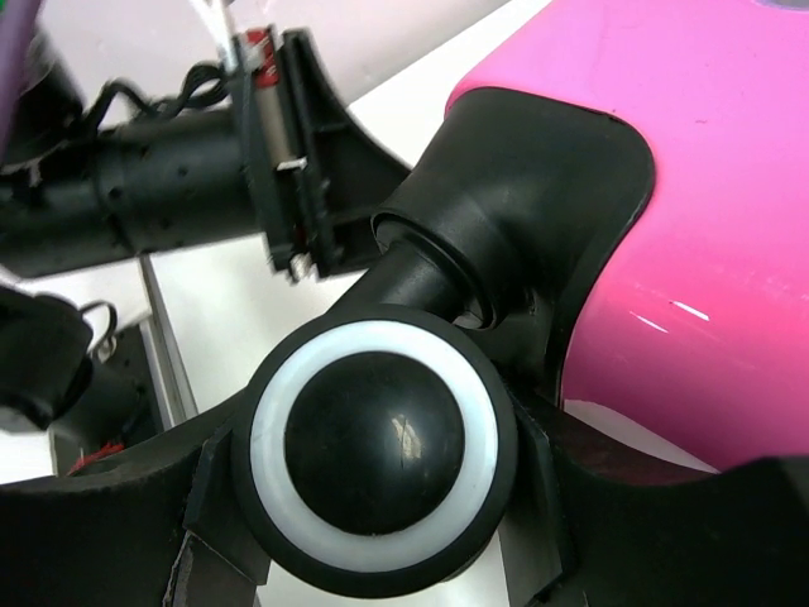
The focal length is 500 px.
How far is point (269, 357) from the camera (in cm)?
9.8
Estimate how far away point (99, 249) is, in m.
0.205
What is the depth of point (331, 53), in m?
0.610
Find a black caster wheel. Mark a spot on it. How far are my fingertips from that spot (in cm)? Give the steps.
Where the fingertips would meet: pixel (389, 371), depth ≈ 14.9 cm
Black caster wheel: pixel (374, 433), depth ≈ 9.0 cm
Forward = object depth − fingertip depth = 9.0 − 14.9 = -5.9 cm
Right of the fingertips ≈ -0.1 cm
Down from the fingertips ≈ 0.3 cm
Distance = √(forward² + right² + down²) = √((-5.9)² + (-0.1)² + 0.3²) = 5.9 cm
